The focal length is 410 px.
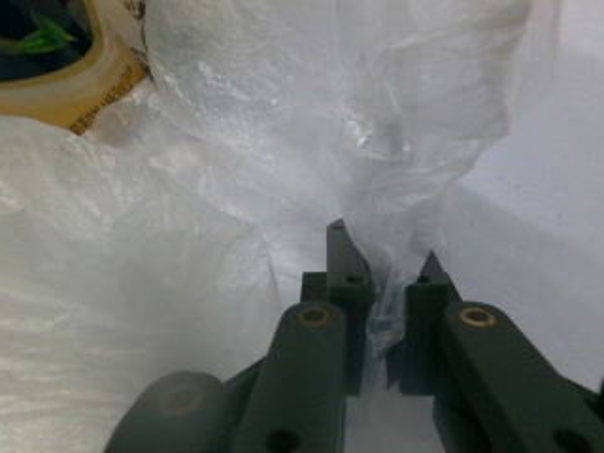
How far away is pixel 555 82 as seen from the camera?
0.413ft

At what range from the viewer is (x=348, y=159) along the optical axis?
0.10m

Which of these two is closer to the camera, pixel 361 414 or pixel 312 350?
pixel 312 350

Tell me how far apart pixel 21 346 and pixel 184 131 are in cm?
6.6

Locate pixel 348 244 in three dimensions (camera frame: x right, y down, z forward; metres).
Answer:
(0.010, 0.004, 0.090)

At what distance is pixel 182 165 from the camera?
0.372 ft

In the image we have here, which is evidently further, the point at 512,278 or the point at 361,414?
the point at 512,278

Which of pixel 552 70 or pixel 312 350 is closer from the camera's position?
pixel 312 350

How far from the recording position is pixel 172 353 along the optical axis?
0.308ft

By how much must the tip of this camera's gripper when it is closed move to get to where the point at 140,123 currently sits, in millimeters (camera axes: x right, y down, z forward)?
(-63, -36, 8)

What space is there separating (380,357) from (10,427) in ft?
0.26

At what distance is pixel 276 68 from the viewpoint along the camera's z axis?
0.387 ft

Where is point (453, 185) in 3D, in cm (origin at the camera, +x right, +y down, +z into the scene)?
(4.0, -1.1, 10.4)

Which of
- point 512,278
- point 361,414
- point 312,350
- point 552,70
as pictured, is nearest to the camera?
point 312,350

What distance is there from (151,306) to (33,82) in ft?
0.25

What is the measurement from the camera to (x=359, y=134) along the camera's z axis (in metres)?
0.10

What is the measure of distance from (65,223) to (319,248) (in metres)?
0.06

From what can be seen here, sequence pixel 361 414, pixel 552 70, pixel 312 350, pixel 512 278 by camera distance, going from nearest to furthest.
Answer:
pixel 312 350, pixel 361 414, pixel 512 278, pixel 552 70

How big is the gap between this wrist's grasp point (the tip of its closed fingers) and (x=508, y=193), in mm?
47

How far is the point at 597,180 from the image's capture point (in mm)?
113

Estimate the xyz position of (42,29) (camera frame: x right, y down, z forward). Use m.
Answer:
(-0.070, -0.054, 0.116)

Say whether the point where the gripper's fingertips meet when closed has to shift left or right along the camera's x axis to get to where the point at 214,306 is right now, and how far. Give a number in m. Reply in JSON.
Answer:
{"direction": "left", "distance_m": 0.038}

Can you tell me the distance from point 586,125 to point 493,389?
0.353 feet

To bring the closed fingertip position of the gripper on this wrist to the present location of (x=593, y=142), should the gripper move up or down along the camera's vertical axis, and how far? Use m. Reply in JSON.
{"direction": "up", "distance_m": 0.032}

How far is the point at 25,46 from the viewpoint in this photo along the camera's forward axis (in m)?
0.12

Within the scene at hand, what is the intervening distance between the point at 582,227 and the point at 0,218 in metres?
0.15

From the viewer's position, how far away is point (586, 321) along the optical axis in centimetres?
9.9
